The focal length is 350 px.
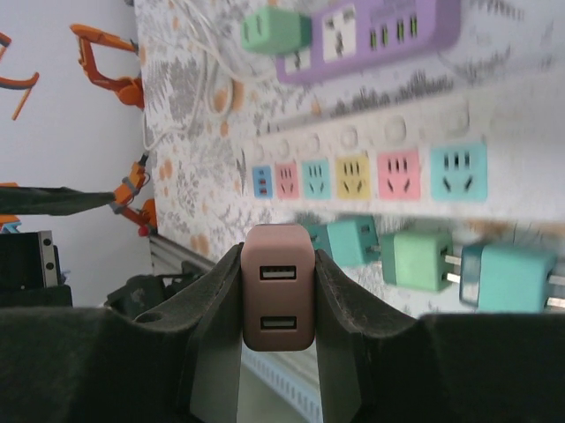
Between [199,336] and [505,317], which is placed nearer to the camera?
[505,317]

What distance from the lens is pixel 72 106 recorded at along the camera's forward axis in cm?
70.8

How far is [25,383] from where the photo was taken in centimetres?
3.1

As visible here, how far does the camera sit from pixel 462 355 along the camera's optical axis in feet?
0.113

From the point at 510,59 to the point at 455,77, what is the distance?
1.30 inches

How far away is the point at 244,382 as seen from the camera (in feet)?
1.786

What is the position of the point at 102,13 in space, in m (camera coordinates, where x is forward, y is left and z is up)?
(0.722, 0.381, 0.414)

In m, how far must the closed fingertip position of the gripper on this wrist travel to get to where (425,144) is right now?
0.135

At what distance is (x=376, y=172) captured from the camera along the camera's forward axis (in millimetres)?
257

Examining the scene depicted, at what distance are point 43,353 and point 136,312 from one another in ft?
1.688

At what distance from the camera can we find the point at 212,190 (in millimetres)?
538

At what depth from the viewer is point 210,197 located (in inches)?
21.45

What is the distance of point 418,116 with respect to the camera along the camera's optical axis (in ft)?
0.738

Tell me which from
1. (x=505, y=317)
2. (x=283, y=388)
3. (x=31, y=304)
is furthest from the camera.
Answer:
(x=283, y=388)

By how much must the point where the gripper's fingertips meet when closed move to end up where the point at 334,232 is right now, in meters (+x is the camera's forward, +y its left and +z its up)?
(0.156, -0.046, 0.000)

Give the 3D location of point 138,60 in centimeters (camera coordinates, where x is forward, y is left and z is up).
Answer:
(77.7, 33.0, 33.9)

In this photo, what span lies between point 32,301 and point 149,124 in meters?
0.526

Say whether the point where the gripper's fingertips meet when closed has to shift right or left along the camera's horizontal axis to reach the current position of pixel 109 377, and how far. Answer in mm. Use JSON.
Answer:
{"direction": "left", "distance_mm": 20}

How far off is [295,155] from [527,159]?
189mm

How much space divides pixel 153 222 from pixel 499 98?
781mm

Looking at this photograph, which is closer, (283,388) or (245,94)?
(245,94)

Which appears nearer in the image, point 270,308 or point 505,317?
point 505,317

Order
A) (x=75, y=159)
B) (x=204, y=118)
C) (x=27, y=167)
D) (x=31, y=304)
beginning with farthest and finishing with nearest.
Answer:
(x=75, y=159) → (x=27, y=167) → (x=204, y=118) → (x=31, y=304)

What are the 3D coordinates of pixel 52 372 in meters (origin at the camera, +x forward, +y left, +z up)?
(0.033, 0.022, -0.016)

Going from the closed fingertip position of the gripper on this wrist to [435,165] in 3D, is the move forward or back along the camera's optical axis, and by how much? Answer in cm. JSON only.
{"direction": "forward", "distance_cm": 7.1}

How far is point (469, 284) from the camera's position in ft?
0.719

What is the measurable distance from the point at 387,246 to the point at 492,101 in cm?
12.0
